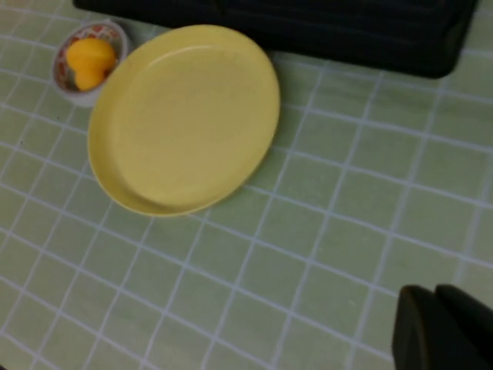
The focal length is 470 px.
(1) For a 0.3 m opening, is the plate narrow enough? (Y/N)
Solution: Y
